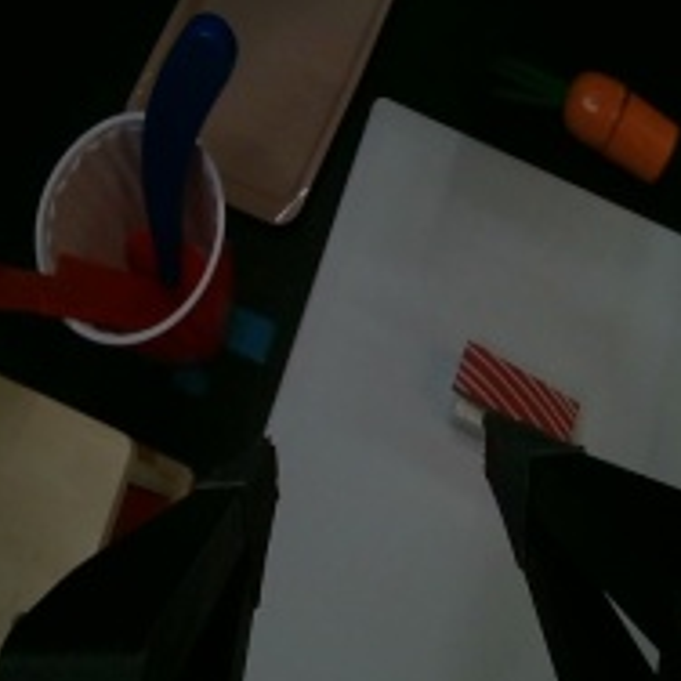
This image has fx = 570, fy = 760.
Let me know whether the salmon at 516,393 is farther from the camera than 70 centimeters. Format: JSON Answer: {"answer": false}
Compute the depth of the spot at 132,208 in camera coordinates. Give it in cm. Format: JSON Answer: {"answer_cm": 33.7}
Range to the white board at 450,440? Give it in cm. Format: JSON Answer: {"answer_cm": 35.0}
Tell me the distance from the camera to the spot at 411,469. Give it in cm. Format: JSON Answer: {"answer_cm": 35.0}
Are the camera and the spot at 374,577 separated by more than 10 centimeters? Format: JSON Answer: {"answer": true}
How far from the camera would you say the spot at 646,320 is? Give it in cm. Format: JSON Answer: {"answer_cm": 35.1}
